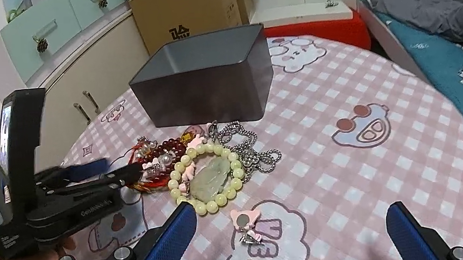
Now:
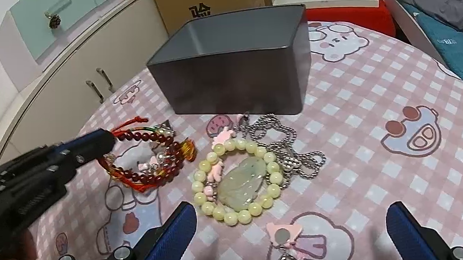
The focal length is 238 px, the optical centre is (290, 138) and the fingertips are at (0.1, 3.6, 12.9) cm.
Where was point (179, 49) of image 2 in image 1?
[157, 68]
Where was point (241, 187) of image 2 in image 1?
[209, 183]
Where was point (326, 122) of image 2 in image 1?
[283, 124]
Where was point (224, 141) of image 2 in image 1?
[195, 145]
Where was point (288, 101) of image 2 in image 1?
[250, 109]
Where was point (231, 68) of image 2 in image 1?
[200, 83]
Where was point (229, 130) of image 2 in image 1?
[200, 137]
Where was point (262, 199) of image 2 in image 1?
[226, 191]
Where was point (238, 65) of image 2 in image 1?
[205, 80]
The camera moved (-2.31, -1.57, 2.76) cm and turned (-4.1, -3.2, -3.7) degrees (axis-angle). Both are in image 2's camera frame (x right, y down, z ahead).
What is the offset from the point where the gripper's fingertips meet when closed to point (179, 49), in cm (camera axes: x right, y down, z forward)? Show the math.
In image 1: (157, 68)
Lens distortion: too large to triangulate
Estimated depth ≈ 23.3 cm
Right of the camera ≈ -12.5 cm
Down from the camera ≈ -10.0 cm
Offset = (right, down, depth) - fingertips = (-12.5, -10.0, 23.3) - (0.1, 3.6, 12.9) = (-12.6, -13.6, 10.4) cm
Between the fingers? no
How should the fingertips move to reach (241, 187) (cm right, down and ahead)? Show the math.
In image 1: (209, 183)
Lens distortion: small
With the camera's turn undone = (209, 183) rotated by (4.1, 3.2, 3.7) degrees = (222, 160)
Disparity in y = 160 - 187 = -27 px
Pixels from centre = 160 - 138 = 22 px
Depth = (focal length × move down - pixels from centre × move ahead) / disparity = (238 × (-1.57) - 22 × 2.76) / (-27) = (-373.66 - 60.72) / (-27) = -434.38 / (-27) = 16.1 cm
Right of the camera ≈ -3.4 cm
Down from the camera ≈ 3.5 cm
Offset = (right, down, depth) - fingertips = (-3.4, 3.5, 16.1) - (0.1, 3.6, 12.9) = (-3.5, -0.1, 3.2) cm
Between the fingers? no
